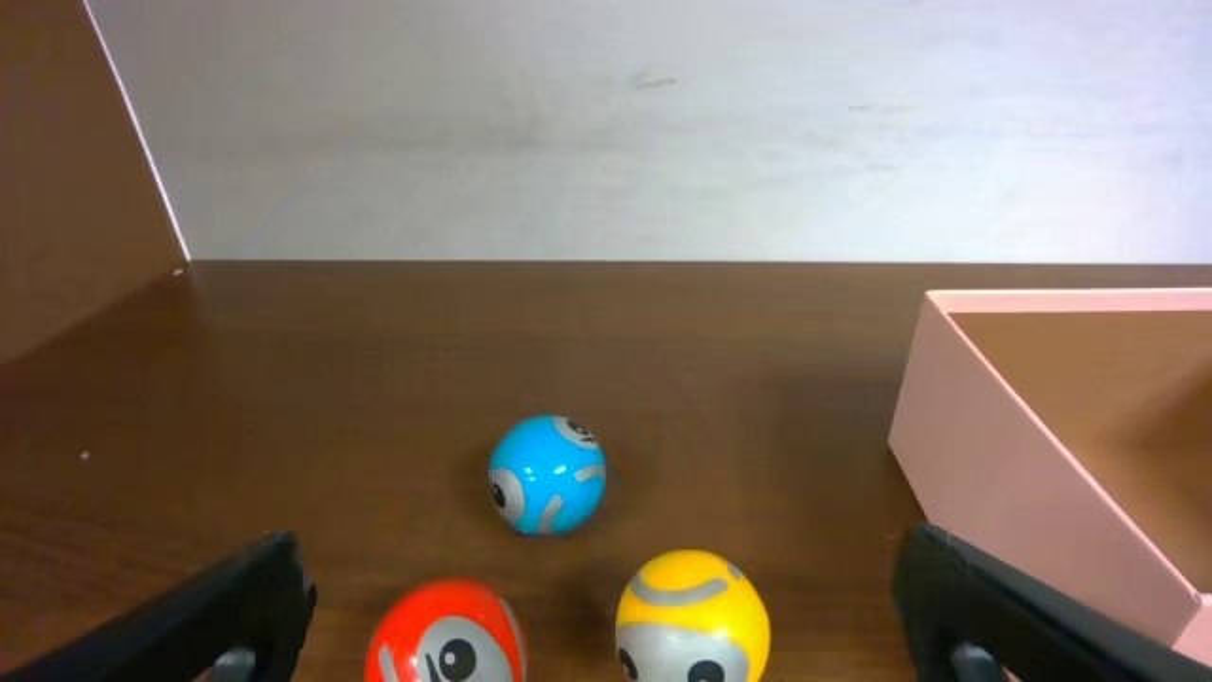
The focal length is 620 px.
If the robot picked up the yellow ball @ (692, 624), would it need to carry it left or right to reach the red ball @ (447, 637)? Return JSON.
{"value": "left"}
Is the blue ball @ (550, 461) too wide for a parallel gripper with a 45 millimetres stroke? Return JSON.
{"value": true}
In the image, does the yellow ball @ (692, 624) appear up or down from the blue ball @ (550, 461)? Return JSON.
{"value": "down"}
